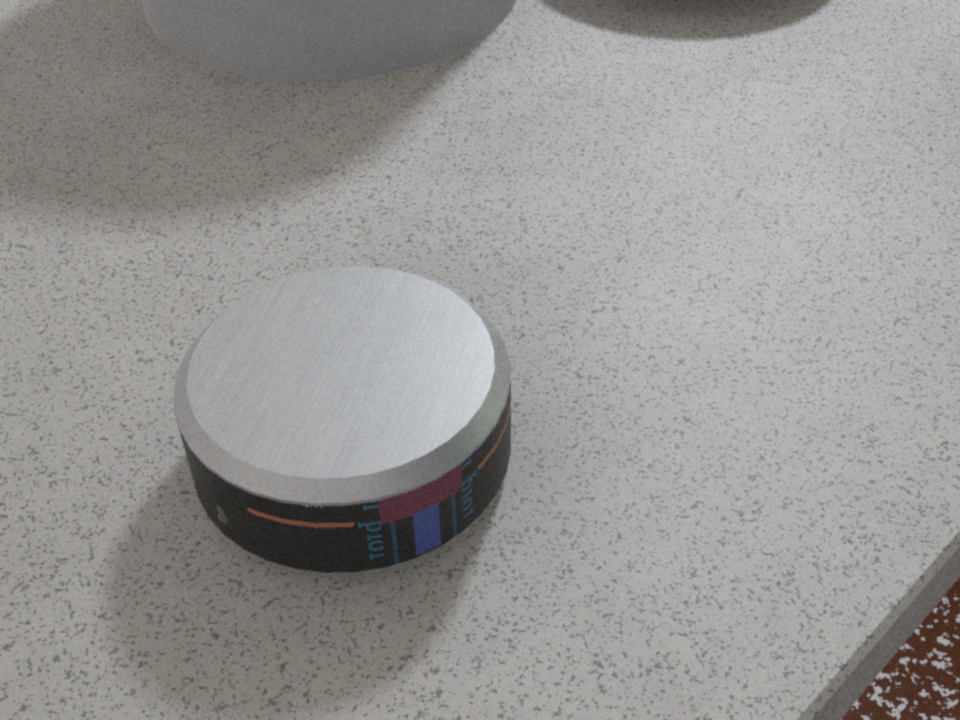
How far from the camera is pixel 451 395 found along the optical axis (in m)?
0.292

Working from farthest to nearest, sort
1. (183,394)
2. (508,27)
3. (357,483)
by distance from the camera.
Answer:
(508,27)
(183,394)
(357,483)

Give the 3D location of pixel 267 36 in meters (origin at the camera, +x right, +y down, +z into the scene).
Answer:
(-0.081, -0.123, 0.458)

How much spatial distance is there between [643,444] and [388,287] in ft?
0.267

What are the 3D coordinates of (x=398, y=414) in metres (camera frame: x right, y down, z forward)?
(-0.020, 0.013, 0.288)

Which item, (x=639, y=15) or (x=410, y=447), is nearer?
(x=410, y=447)

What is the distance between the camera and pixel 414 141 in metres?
0.438

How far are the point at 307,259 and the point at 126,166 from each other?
0.294 ft

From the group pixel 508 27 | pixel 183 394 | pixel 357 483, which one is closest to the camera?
pixel 357 483

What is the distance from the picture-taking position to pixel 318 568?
0.291 m

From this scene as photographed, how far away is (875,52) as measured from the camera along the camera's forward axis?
478 millimetres

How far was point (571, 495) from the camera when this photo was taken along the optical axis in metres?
0.314

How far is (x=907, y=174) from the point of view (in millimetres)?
417

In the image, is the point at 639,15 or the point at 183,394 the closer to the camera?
the point at 183,394

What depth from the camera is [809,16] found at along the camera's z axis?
501 millimetres

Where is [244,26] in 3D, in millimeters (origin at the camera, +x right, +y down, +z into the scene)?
(-90, -127, 457)

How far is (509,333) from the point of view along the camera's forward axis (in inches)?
14.20

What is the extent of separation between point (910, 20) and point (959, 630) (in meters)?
1.041

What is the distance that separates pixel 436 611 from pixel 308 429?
54mm

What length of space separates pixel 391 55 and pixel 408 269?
12.4 cm

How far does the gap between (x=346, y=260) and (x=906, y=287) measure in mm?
176

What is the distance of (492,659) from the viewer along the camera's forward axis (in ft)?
0.914
